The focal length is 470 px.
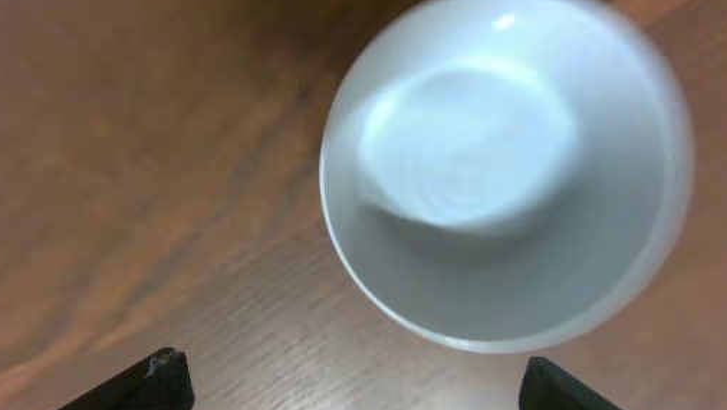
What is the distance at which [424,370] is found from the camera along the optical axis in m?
0.21

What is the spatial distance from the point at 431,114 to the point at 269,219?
80 mm

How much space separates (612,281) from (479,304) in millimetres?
46

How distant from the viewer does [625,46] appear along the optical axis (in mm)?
154

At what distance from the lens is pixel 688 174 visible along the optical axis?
197 mm

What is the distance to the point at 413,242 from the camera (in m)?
0.20

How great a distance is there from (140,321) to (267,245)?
0.225 ft

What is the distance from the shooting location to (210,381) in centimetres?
20.6

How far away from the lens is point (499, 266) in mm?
191

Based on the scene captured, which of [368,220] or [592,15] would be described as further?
[368,220]

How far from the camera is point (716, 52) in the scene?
0.19 metres

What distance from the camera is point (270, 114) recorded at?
0.636 ft

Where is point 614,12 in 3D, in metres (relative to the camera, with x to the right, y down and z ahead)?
(0.100, -0.076, 0.190)

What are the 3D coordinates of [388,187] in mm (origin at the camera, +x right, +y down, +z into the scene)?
(10, -7, 193)

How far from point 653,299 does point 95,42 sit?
0.853 feet

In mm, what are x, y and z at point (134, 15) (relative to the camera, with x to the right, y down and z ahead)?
(-94, -78, 189)

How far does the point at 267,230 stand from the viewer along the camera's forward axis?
7.83 inches

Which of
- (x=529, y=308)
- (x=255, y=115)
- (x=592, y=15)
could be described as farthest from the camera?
(x=255, y=115)

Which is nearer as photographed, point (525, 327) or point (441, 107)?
point (525, 327)

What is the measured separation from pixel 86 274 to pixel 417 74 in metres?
0.17

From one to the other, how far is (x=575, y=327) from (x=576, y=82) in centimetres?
8.9

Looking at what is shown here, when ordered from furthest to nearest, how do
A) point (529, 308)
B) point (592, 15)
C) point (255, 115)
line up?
point (255, 115), point (529, 308), point (592, 15)
